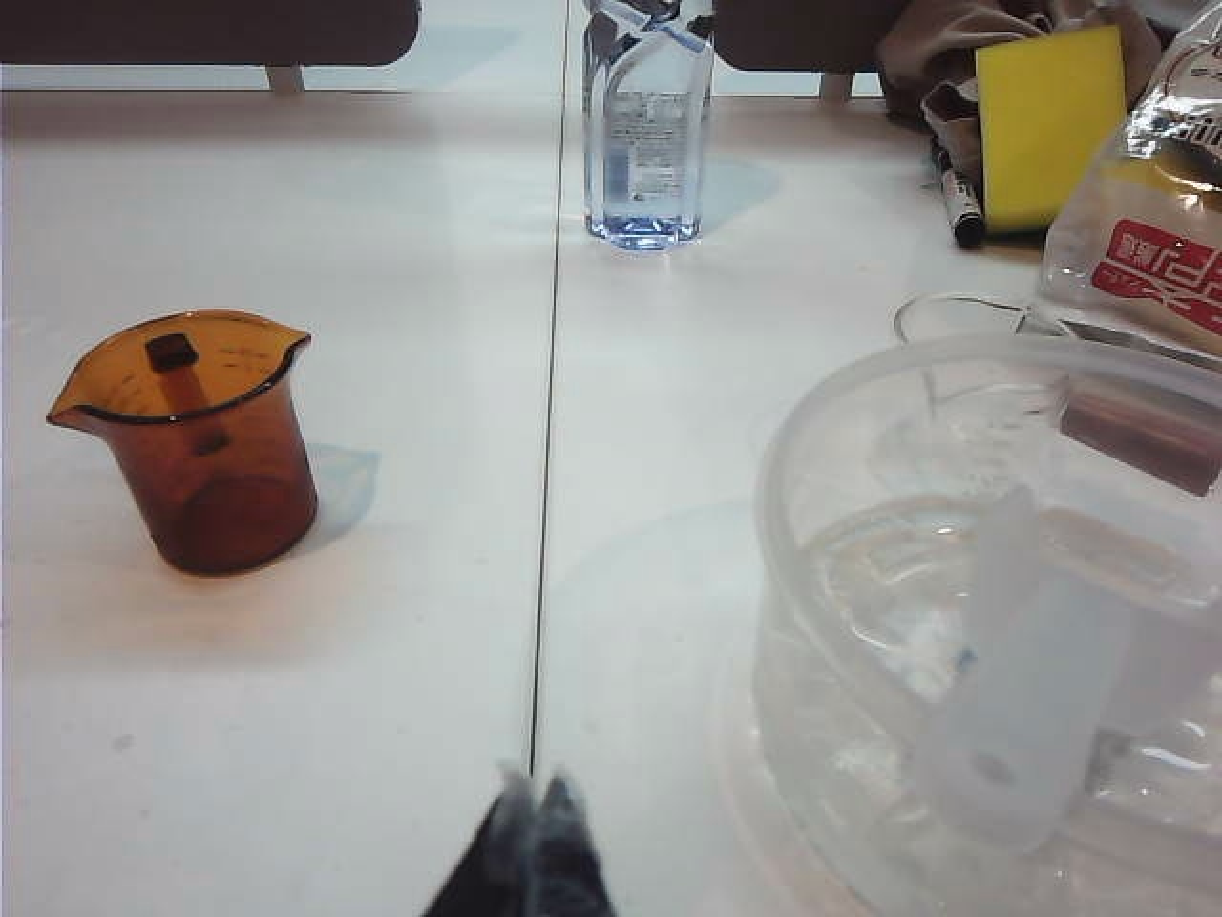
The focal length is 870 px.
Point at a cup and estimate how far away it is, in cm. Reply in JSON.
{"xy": [201, 449], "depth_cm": 23.6}
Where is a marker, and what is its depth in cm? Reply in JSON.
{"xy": [955, 191], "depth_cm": 48.3}
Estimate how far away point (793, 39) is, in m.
0.612
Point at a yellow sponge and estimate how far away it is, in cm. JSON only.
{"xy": [1049, 115], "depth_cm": 44.4}
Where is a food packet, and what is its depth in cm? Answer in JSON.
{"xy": [1156, 230], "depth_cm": 33.8}
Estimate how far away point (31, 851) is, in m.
0.200
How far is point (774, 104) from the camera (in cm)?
63.8
